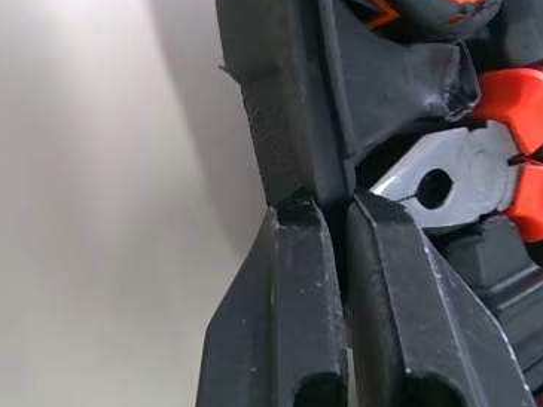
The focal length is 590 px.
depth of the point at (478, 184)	118 millimetres.
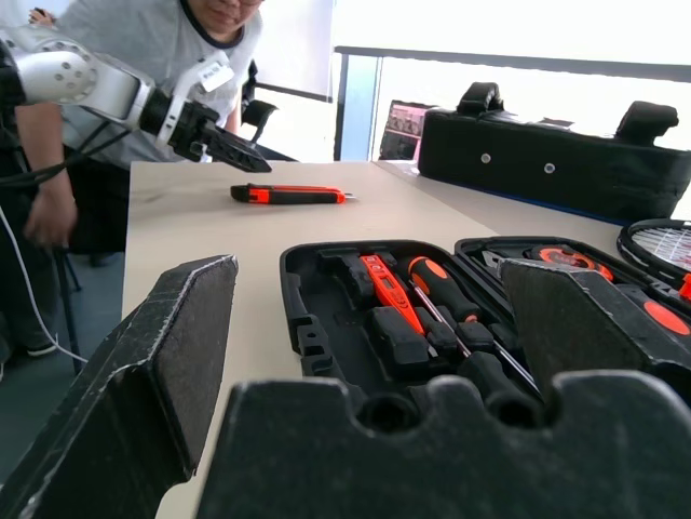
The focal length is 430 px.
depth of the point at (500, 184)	565 millimetres.
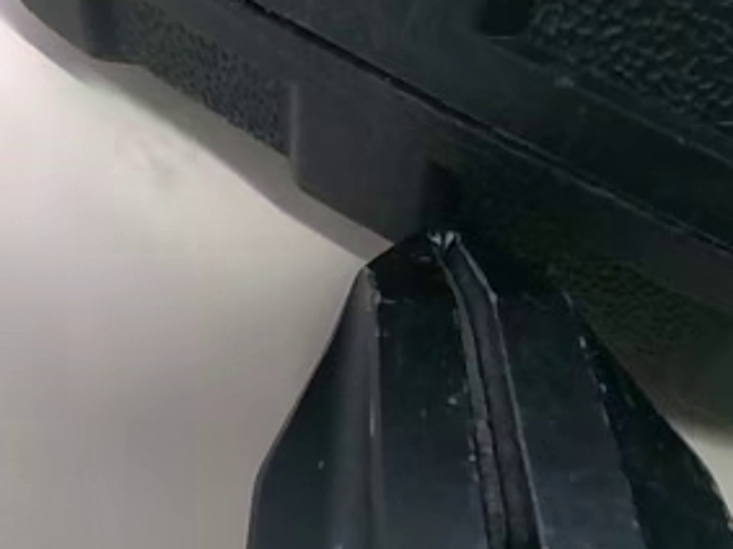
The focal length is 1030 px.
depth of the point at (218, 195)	112 millimetres.
